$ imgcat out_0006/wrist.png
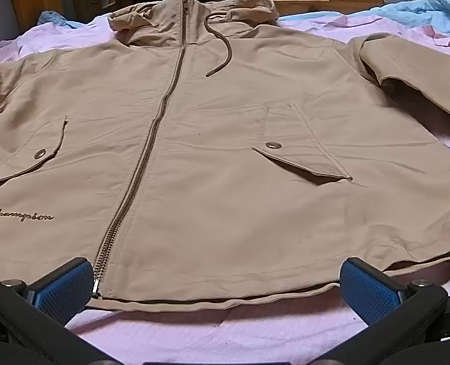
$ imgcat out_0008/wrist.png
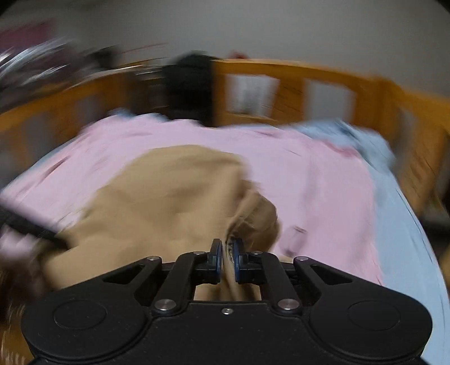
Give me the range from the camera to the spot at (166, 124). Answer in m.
0.686 metres.

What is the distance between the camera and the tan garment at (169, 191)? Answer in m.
0.267 metres.

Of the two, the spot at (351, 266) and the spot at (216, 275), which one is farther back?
The spot at (351, 266).

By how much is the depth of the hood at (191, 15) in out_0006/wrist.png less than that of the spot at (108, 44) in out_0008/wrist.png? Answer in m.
1.642 metres.

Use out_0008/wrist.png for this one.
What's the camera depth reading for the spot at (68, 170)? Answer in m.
0.436 metres.

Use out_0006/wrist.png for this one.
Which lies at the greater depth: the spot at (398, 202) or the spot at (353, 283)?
The spot at (398, 202).

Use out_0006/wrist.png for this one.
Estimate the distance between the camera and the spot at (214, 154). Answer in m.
0.356 metres.

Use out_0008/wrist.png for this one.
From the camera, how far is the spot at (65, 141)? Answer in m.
0.640 metres.

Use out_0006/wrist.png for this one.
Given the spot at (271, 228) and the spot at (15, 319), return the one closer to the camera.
The spot at (15, 319).

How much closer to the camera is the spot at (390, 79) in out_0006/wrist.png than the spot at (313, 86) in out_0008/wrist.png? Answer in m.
0.176 metres.

